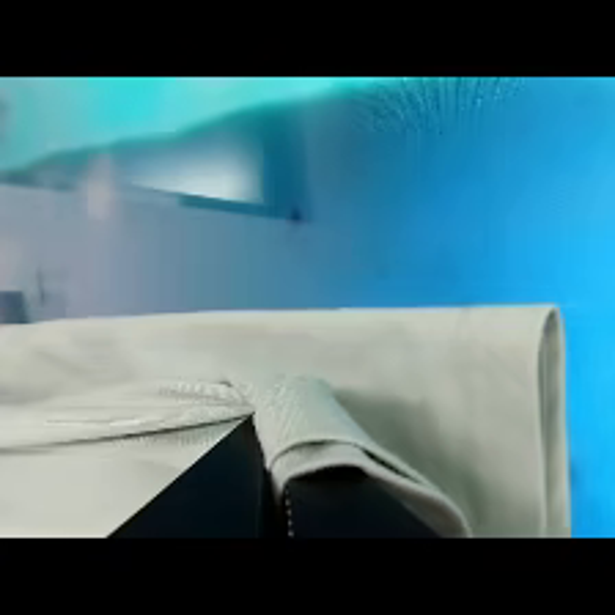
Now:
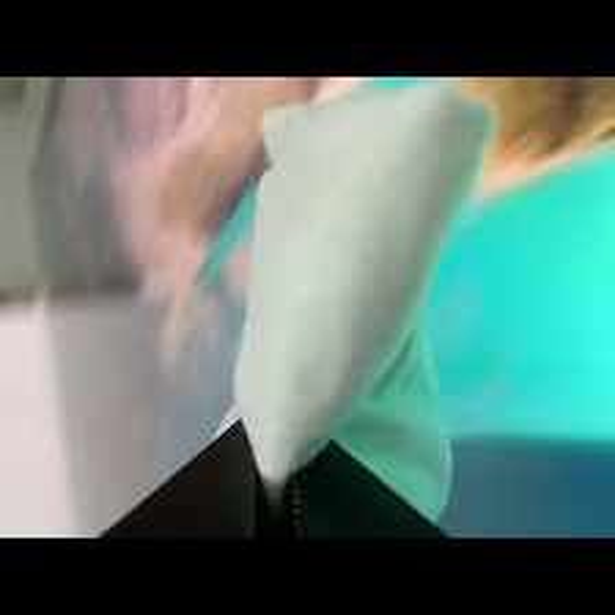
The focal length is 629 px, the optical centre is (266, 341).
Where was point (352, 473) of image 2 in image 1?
on the gripper
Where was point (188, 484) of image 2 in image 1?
on the gripper
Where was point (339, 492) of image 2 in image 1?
on the gripper
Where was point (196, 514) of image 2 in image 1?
on the gripper
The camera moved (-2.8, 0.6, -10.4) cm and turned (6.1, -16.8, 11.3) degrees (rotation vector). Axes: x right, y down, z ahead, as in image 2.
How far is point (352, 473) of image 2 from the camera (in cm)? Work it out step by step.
In image 1: it moves with the camera, so can't triangulate
Depth ~ 12.3 cm
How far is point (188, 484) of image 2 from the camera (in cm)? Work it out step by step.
In image 1: it moves with the camera, so can't triangulate
Depth ~ 11.9 cm
